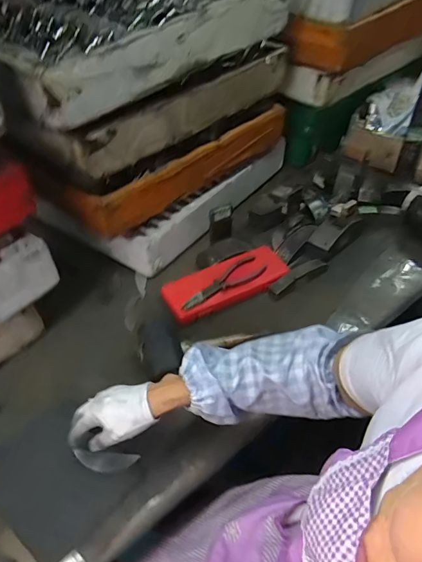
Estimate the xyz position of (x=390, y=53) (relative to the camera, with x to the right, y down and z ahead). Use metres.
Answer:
(0.463, -0.581, 1.206)

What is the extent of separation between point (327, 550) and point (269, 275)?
0.642m

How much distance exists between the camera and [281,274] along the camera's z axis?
0.873 metres

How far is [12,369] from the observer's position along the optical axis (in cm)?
71.4

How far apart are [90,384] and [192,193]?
500 mm

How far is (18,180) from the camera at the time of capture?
0.656m

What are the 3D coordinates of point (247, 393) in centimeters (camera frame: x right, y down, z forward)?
(4.5, 14.2, 49.0)

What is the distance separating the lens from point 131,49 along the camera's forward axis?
2.164 feet

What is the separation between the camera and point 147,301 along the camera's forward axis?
795 mm

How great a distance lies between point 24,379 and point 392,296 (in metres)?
0.741

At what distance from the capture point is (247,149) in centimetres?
105.4

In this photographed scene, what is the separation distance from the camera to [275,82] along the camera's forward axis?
103.1 centimetres

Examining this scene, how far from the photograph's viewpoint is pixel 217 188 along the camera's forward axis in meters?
0.963

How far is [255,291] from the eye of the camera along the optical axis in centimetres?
83.5

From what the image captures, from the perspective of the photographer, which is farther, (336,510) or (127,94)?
(127,94)

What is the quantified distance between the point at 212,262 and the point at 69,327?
1.074ft

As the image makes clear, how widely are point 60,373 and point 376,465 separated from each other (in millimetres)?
577

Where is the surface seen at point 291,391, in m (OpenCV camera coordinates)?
(0.098, 0.137, 0.489)

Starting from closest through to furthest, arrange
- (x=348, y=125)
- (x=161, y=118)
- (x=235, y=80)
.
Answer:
1. (x=161, y=118)
2. (x=235, y=80)
3. (x=348, y=125)

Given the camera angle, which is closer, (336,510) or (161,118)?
(336,510)

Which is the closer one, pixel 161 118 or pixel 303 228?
pixel 161 118

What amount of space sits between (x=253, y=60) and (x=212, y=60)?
14.8cm

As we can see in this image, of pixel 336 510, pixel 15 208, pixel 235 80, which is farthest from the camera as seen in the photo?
pixel 235 80
